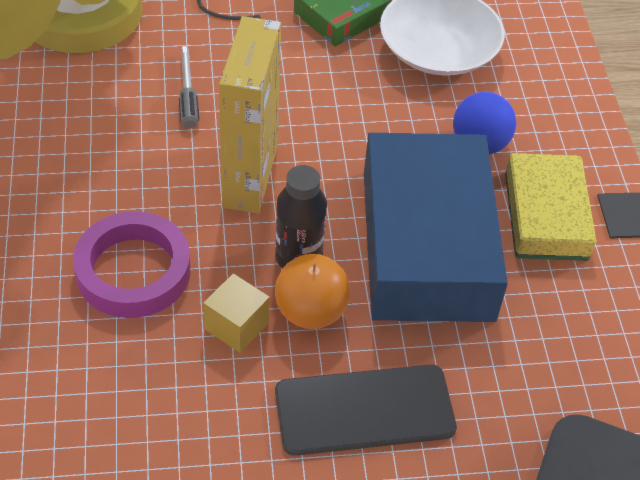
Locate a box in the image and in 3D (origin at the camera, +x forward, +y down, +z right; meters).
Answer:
[432, 228], at (1.070, -0.011, 0.103)

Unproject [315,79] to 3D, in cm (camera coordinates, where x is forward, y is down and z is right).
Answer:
(127.3, -17.5, -0.5)

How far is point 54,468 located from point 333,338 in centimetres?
27.0

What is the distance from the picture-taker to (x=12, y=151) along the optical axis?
118.6 cm

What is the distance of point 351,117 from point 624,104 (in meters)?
1.083

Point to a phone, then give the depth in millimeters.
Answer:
[364, 409], 1010 millimeters

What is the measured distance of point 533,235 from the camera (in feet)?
3.645

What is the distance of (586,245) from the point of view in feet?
3.656

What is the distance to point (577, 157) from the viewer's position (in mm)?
1177

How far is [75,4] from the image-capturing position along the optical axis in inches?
49.51

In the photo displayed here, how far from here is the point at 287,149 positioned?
1206mm

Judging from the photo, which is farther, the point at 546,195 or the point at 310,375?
the point at 546,195

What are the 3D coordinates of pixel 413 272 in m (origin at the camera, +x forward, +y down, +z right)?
(1.038, 0.029, 0.083)

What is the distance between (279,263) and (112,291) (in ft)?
0.527

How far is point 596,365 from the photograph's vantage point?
1.060 metres

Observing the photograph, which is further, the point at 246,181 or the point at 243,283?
the point at 246,181

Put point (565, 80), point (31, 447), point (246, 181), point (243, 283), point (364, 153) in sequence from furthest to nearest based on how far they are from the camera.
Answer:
point (565, 80), point (364, 153), point (246, 181), point (243, 283), point (31, 447)

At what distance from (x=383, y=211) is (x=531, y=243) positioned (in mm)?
149

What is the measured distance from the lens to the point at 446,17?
1.333m
